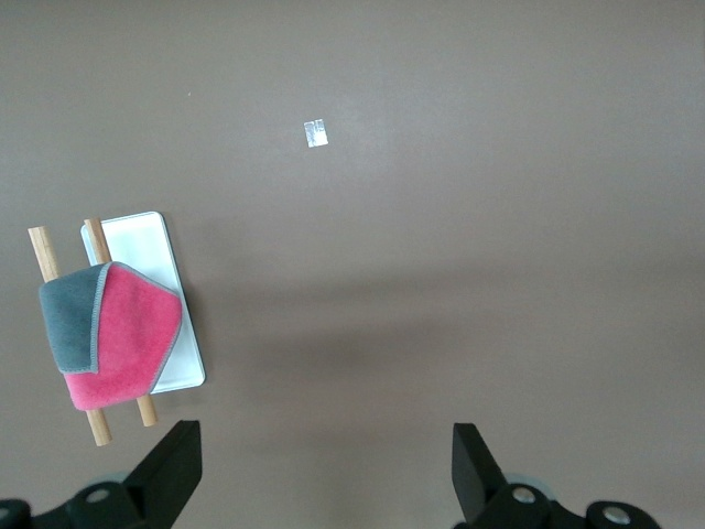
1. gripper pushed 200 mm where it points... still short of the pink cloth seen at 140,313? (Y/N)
Y
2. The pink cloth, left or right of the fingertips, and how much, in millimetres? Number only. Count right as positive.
-235
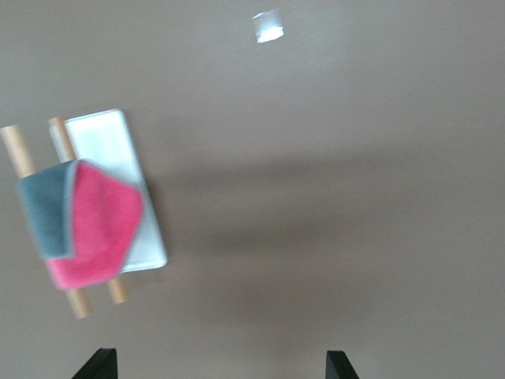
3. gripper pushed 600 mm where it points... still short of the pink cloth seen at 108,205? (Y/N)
N
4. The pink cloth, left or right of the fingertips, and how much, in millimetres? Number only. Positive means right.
-161
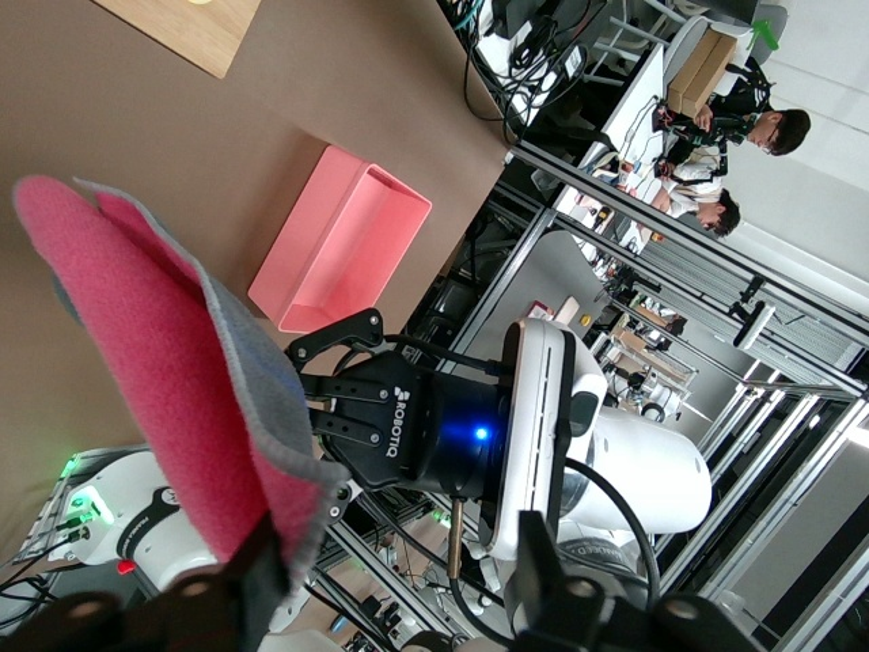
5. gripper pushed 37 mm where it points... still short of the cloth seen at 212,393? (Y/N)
N
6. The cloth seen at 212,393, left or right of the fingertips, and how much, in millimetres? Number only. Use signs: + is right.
-67
